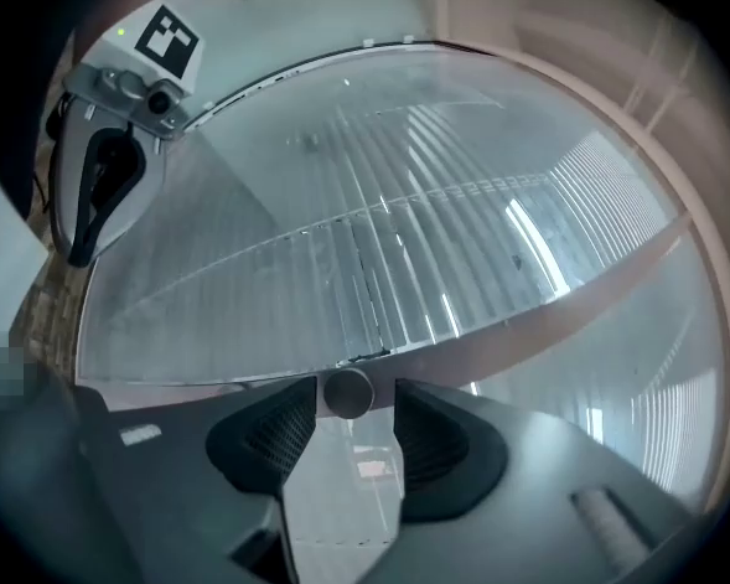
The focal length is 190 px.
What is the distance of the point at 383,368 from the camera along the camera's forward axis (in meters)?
0.124

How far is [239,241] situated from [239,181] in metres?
0.155

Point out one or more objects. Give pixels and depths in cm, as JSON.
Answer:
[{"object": "small round metal knob", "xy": [346, 394], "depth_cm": 10.4}]

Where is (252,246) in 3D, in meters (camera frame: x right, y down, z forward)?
(-0.142, -0.058, 0.210)

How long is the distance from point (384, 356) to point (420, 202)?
165 mm

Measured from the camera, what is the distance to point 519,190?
178 mm

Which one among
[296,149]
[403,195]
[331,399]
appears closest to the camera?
[331,399]

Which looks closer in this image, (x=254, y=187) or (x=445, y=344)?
(x=445, y=344)

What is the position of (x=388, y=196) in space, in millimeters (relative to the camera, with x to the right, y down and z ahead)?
(28, -111, 203)

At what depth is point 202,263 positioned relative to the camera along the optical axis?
0.215 metres

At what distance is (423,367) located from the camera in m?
0.119

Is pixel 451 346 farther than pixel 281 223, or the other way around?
pixel 281 223

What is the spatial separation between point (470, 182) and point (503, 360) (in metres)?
0.201

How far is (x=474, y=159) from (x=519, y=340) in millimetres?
242

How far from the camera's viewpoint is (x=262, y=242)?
209 millimetres

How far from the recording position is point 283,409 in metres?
0.070

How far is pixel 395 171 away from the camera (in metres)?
0.218

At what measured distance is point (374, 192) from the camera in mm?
209
